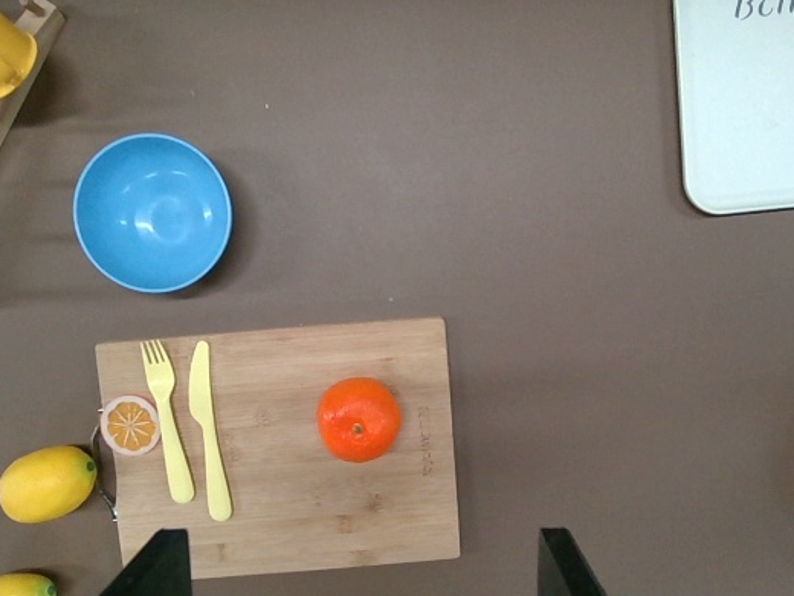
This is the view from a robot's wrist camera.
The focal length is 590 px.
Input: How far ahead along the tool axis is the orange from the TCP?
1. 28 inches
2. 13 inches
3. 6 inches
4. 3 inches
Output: 2.
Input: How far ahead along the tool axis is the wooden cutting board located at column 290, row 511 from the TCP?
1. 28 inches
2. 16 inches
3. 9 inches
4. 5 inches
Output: 2.
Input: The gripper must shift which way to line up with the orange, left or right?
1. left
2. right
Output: 1.
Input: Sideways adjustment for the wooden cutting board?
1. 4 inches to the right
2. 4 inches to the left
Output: 2.
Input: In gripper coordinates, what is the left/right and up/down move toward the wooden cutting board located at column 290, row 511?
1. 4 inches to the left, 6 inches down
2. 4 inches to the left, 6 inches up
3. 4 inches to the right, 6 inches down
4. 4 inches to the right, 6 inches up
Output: 1.
